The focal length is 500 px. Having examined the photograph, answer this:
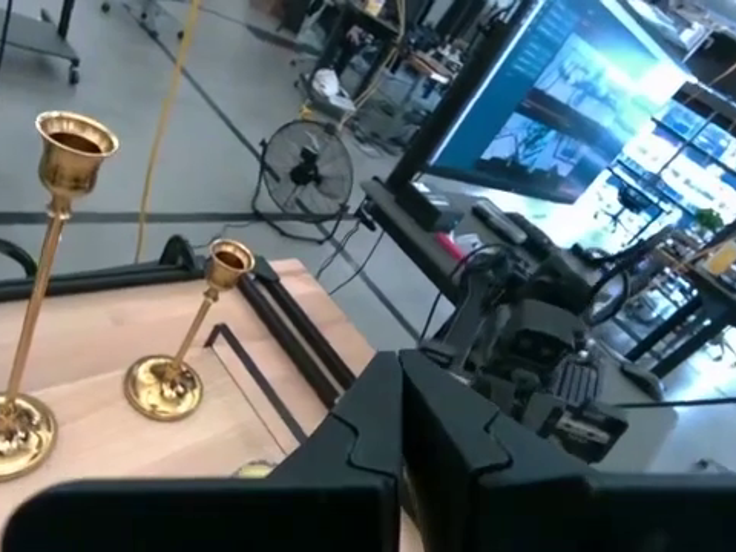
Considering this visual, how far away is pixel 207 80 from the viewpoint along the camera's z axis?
4.061 m

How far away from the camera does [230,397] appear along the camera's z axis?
1.503 feet

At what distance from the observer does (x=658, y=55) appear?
1.139 metres

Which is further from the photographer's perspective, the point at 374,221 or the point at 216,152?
the point at 216,152

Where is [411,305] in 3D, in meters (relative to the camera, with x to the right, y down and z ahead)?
(0.262, 0.184, 3.056)

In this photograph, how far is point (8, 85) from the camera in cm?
252.6

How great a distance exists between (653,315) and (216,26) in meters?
4.848

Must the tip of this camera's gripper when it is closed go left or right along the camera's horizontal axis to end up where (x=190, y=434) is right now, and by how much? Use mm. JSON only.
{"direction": "left", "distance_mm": 153}

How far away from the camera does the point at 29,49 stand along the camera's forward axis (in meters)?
2.611

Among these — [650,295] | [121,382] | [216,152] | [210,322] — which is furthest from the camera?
[650,295]

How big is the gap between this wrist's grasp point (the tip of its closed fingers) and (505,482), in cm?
5.5

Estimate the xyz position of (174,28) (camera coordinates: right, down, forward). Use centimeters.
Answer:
(-180.1, -229.5, 451.1)

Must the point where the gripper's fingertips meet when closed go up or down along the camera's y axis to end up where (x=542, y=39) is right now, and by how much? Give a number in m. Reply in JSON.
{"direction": "up", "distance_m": 0.436}

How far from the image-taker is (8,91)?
2479 mm

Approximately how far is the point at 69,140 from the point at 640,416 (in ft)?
4.030

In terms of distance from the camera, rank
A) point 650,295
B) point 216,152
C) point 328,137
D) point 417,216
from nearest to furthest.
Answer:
1. point 417,216
2. point 328,137
3. point 216,152
4. point 650,295

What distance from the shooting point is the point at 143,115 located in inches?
121.39

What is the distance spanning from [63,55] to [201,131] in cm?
90.4

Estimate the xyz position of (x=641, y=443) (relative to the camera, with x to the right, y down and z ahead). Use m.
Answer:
(0.556, 0.342, 1.025)

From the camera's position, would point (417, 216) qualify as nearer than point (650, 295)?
Yes

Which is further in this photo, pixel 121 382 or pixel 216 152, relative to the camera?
pixel 216 152

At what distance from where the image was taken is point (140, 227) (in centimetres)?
211.9

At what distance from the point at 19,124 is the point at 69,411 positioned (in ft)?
8.476

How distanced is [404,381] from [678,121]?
5269mm

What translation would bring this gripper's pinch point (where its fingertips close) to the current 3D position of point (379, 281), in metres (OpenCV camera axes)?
(0.061, 0.014, 2.971)

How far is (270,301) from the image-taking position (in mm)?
839

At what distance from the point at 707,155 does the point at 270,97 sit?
3846 millimetres
